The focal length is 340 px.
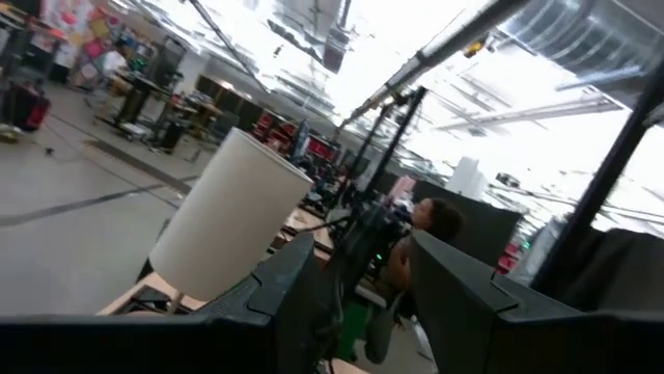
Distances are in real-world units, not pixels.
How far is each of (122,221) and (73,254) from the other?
70.1 cm

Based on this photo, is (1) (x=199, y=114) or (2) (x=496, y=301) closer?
(2) (x=496, y=301)

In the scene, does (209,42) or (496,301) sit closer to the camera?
(496,301)

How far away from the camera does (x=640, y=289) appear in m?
1.82

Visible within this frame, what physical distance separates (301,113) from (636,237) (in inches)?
171.94

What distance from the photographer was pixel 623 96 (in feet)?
7.56

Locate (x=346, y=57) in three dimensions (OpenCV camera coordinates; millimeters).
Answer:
(172, -1902, 4838)

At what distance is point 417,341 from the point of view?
3406mm

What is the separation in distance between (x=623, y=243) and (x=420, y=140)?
3281mm

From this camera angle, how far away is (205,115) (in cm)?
530.5

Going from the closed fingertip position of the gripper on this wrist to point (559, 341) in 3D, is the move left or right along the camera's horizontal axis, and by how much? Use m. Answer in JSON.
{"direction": "right", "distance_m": 0.020}

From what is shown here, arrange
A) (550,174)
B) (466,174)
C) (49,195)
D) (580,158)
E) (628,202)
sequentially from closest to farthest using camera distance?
(49,195) < (628,202) < (580,158) < (550,174) < (466,174)

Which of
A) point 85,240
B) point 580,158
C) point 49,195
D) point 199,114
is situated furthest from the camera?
point 199,114

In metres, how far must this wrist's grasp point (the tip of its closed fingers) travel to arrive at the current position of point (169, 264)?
0.48

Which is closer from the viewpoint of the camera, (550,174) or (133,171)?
(133,171)

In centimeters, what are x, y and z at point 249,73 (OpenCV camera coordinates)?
(-132.0, -181.5, 523.0)

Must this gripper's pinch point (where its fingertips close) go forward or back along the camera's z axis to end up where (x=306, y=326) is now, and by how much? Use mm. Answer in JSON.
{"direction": "back", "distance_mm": 20}

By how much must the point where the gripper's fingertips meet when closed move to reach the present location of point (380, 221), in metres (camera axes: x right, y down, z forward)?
(0.076, 0.041, 0.522)

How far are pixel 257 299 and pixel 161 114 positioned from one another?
5.95 meters

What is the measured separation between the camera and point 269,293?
6.6 centimetres

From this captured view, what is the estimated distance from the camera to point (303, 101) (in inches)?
209.27

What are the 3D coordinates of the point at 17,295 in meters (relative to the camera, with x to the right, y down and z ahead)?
(-1.550, 0.517, 1.628)

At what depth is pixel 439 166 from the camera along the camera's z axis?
5134 millimetres

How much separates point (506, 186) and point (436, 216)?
11.065 ft

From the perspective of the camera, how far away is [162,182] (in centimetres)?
408.7

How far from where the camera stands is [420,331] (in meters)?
3.65

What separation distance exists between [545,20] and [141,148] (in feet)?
16.50
